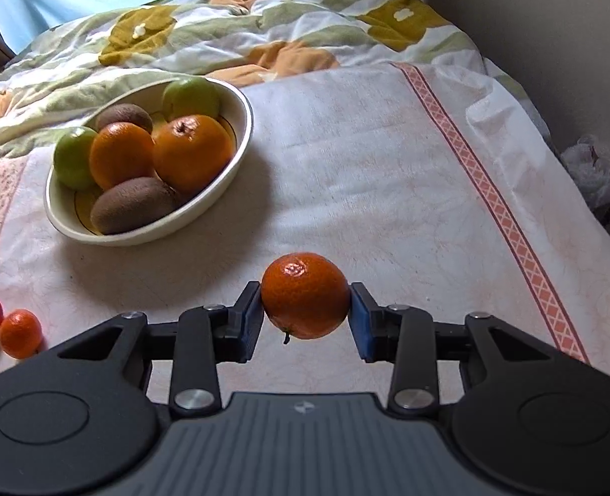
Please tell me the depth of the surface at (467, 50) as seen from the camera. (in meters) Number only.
0.588
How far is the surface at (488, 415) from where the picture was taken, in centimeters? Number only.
5.3
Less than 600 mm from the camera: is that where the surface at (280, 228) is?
yes
